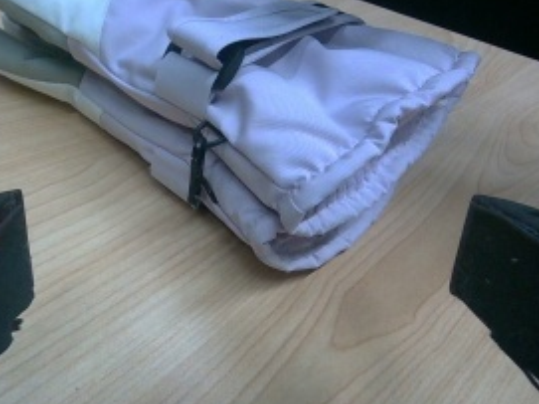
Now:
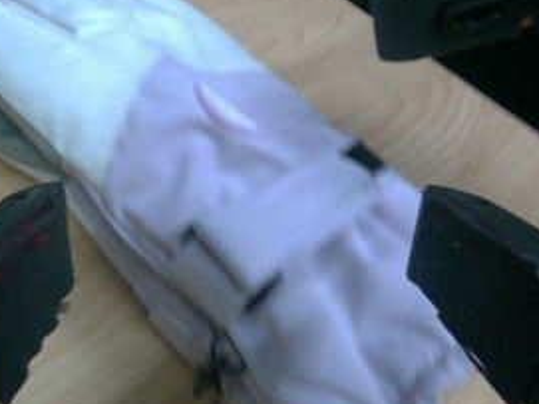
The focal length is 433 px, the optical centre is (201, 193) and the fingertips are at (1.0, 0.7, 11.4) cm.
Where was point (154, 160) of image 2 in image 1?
[141, 20]
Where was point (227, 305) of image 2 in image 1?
[201, 90]
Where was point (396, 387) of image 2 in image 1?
[362, 126]
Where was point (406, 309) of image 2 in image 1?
[367, 75]
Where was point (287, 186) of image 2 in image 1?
[248, 13]
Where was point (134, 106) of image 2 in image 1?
out of view
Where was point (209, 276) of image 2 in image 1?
[184, 72]
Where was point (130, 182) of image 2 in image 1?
[122, 38]
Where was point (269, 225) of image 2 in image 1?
[232, 24]
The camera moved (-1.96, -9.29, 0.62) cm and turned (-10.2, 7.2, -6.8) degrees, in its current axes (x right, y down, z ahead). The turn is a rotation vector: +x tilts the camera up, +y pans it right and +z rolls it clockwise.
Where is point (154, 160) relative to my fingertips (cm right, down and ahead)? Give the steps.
Same point in image 1: (141, 20)
Lens distortion: small
Corrected for the turn = (141, 20) rotated by (10.2, -7.2, 6.8) degrees = (104, -93)
Parallax in y = -93 - 160 = -253 px
Pixels from centre = -93 - 193 = -286 px
Depth = (focal length * move down - pixels from centre * move ahead) / parallax = (433 * (-9.29) - (-286) * 0.62) / (-253) = (-4022.57 - (-177.32)) / (-253) = -3845.25 / (-253) = 15.2 cm
Right of the camera = (x - centre x) * depth / focal length = (154 - 201) * 15.2 / 433 = -1.6 cm
Down from the camera = (y - centre y) * depth / focal length = (160 - 193) * 15.2 / 433 = -1.2 cm
Offset = (right, down, depth) - fingertips = (-1.6, -1.2, 15.2) - (1.0, 0.7, 11.4) = (-2.6, -1.9, 3.8) cm
Between the fingers? no
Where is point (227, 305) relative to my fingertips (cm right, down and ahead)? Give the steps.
Same point in image 1: (201, 90)
Lens distortion: small
Corrected for the turn = (201, 90) rotated by (10.2, -7.2, 6.8) degrees = (162, 1)
Parallax in y = 1 - 305 = -304 px
Pixels from centre = 1 - 193 = -192 px
Depth = (focal length * move down - pixels from centre * move ahead) / parallax = (433 * (-9.29) - (-192) * 0.62) / (-304) = (-4022.57 - (-119.04)) / (-304) = -3903.53 / (-304) = 12.8 cm
Right of the camera = (x - centre x) * depth / focal length = (227 - 201) * 12.8 / 433 = 0.8 cm
Down from the camera = (y - centre y) * depth / focal length = (305 - 193) * 12.8 / 433 = 3.3 cm
Offset = (right, down, depth) - fingertips = (0.8, 3.3, 12.8) - (1.0, 0.7, 11.4) = (-0.2, 2.6, 1.4) cm
Between the fingers? no
